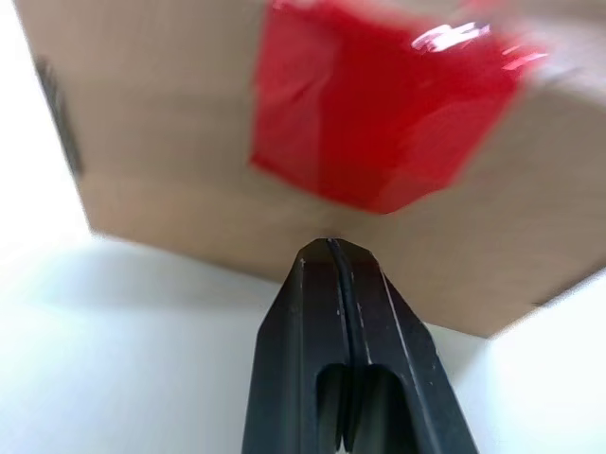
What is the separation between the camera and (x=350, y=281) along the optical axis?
0.069 m

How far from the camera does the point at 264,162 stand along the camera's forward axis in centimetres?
7.8

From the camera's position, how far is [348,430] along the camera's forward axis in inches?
2.47

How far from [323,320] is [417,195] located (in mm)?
33

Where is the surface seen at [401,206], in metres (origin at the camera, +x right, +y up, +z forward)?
(0.021, 0.005, 0.079)

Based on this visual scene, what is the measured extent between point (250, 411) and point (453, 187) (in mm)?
54

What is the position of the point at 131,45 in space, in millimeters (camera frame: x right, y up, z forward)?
(-31, 33, 67)

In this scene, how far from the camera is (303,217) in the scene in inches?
3.47

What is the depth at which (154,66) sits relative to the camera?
0.068m

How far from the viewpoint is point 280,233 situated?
95 mm

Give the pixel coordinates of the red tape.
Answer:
(379,110)

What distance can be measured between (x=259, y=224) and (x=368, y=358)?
4.7 centimetres

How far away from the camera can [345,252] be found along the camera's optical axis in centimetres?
7.4

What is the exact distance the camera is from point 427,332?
6.3cm
